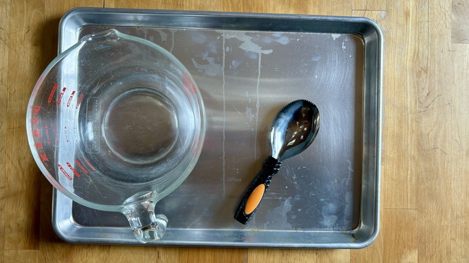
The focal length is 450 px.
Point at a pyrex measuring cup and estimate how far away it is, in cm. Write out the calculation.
Pixel: (116, 126)
Edges: (88, 36), (154, 238)
Span in the image = √((154 − 88)² + (238 − 36)²) = 213 px
Real span ≈ 27.7 cm
Distance from the camera = focal length × real span / span in the image = 450 × 27.7 / 213 = 58.5 cm
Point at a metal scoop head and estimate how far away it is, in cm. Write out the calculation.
Pixel: (294, 129)
Edges: (276, 158), (310, 102)
Span in the image = √((310 − 276)² + (158 − 102)²) = 66 px
Real span ≈ 8.9 cm
Distance from the camera = focal length × real span / span in the image = 450 × 8.9 / 66 = 60.7 cm
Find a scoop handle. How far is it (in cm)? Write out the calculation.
Pixel: (257, 190)
Edges: (239, 221), (275, 158)
Span in the image = √((275 − 239)² + (221 − 158)²) = 73 px
Real span ≈ 9.7 cm
Distance from the camera = focal length × real span / span in the image = 450 × 9.7 / 73 = 59.8 cm
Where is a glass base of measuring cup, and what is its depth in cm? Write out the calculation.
Pixel: (141, 125)
Edges: (121, 158), (160, 93)
Span in the image = √((160 − 121)² + (158 − 93)²) = 76 px
Real span ≈ 10.2 cm
Distance from the camera = focal length × real span / span in the image = 450 × 10.2 / 76 = 60.4 cm
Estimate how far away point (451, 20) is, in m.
0.64
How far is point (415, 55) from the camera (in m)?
0.64
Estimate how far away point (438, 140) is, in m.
0.64
